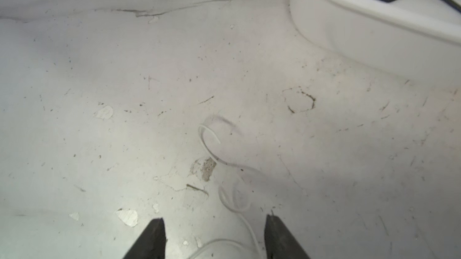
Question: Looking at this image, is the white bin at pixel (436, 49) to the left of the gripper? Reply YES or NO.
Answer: NO

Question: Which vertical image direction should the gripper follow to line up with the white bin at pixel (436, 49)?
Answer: Up

